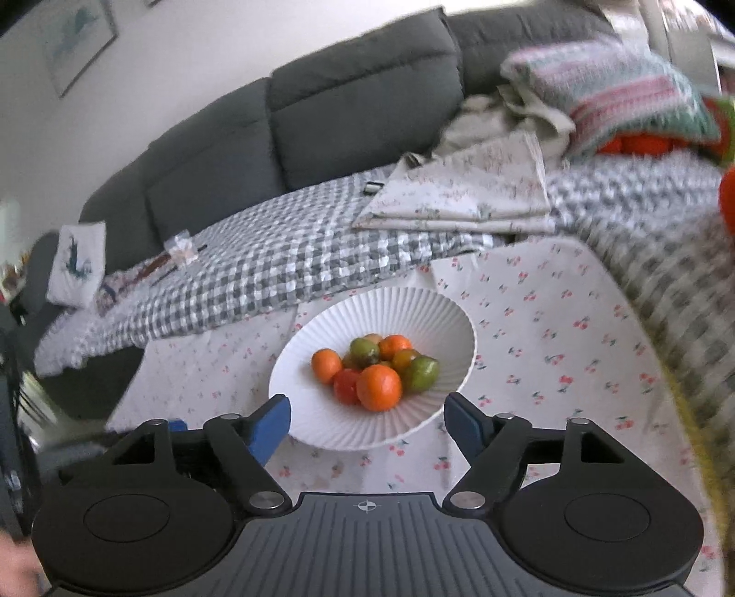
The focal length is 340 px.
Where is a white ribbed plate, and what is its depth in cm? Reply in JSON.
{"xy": [440, 330], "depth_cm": 34.7}
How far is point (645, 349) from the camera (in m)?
0.227
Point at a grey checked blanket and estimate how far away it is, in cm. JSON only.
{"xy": [292, 249], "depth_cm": 56.5}
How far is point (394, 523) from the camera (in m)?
0.051
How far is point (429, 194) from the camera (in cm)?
53.9
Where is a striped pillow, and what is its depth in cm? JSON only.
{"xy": [611, 87], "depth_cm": 37.5}
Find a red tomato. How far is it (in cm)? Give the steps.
Pixel: (345, 380)
Opposite edges: (345, 404), (346, 369)
Span in the image = √((346 - 345)² + (404 - 369)²) = 35 px
Real span ≈ 3.5 cm
Depth = focal length · real span / span in the image = 340 · 3.5 / 35 = 34.0 cm
